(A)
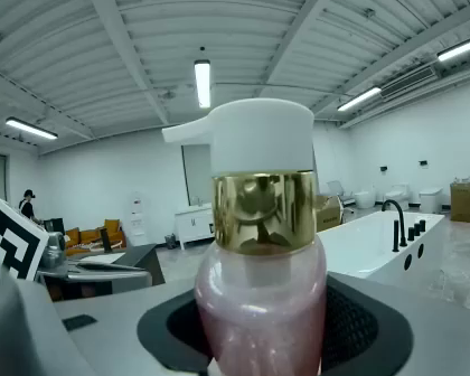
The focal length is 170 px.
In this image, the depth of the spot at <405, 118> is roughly 259 centimeters.
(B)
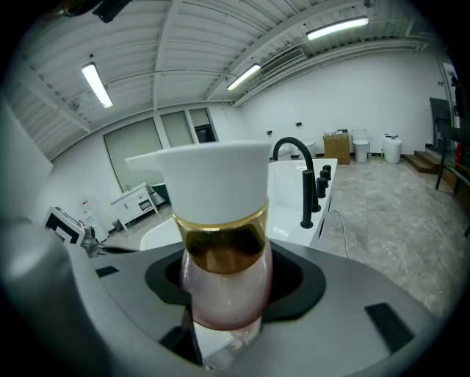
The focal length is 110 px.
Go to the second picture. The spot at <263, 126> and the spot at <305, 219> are 439 centimeters apart.
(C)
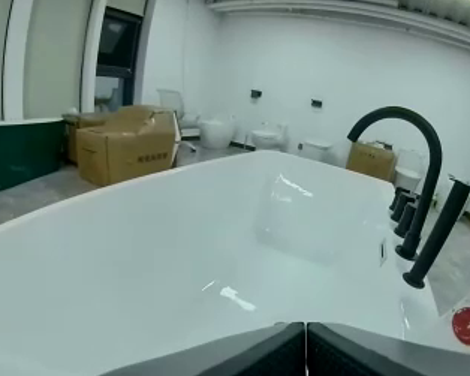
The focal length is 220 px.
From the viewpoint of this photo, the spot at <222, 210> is 95 centimeters away.
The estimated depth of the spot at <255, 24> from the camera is 381 centimeters.
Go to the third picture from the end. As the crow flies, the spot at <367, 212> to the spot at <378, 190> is 96 centimeters.
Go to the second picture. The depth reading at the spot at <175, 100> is 259 centimeters.
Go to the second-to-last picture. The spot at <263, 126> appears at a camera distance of 388 centimeters.
